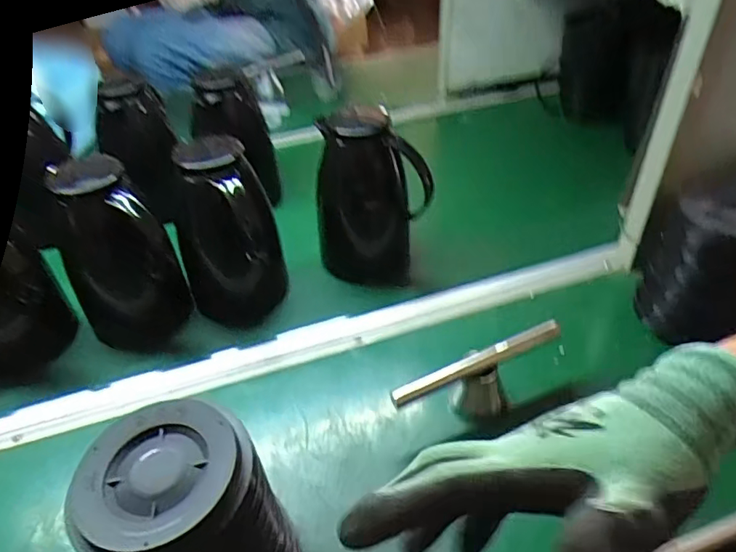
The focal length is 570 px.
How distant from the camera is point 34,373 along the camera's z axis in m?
0.68

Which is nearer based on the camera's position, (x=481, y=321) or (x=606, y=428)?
(x=606, y=428)

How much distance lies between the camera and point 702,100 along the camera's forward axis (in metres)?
0.66

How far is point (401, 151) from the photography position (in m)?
0.70

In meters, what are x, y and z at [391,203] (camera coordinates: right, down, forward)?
(0.033, -0.101, 0.794)

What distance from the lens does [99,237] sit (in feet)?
2.09

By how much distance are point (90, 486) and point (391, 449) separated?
30.5 cm

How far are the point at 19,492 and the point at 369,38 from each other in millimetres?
1871

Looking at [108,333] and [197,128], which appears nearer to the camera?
[108,333]

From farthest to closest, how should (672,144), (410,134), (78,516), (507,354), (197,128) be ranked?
1. (410,134)
2. (197,128)
3. (672,144)
4. (507,354)
5. (78,516)

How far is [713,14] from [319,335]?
21.31 inches

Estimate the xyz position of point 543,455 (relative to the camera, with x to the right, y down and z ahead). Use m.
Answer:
(0.080, 0.082, 0.259)

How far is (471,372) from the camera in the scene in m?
0.59

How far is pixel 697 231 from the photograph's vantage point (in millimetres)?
633

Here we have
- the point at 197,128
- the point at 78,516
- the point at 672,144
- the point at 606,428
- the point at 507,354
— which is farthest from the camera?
the point at 197,128

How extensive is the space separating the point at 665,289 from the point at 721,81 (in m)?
0.25

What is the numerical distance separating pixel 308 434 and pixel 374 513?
1.163 feet

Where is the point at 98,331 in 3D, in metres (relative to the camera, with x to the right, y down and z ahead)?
(-0.341, 0.070, 0.718)

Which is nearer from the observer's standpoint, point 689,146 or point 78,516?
point 78,516

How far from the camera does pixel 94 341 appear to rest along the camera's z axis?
716 mm

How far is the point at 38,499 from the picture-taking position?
56.9cm

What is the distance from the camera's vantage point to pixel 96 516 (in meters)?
0.36

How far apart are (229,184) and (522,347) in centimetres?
36.3
